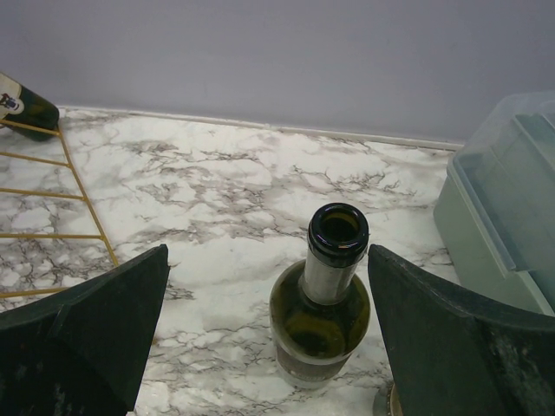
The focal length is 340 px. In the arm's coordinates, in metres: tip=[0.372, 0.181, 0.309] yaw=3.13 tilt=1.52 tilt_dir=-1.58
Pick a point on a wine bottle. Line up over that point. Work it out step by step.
Wine bottle: at (318, 298)
Going straight down, the gripper lands at: (276, 340)
Offset right in the picture ~ 0.027 m
Offset up in the picture ~ 0.005 m
Picture right, in the arm's axes = (cos(yaw), sin(yaw)) = (cos(3.13), sin(3.13)) = (-1.000, 0.012)
Picture up, in the arm's axes = (-sin(yaw), cos(yaw)) = (-0.012, -1.000)
Move = offset right * picture right + offset up * picture up = 0.027 * (-1.000, 0.012) + 0.005 * (-0.012, -1.000) = (-0.027, -0.005) m
New position = tip + move = (0.372, 0.181) + (-0.027, -0.005) = (0.345, 0.176) m
Distance to move = sqrt((-0.027)**2 + (-0.005)**2) = 0.027 m
Already lined up (within 0.02 m)? 0.027 >= 0.02, so no
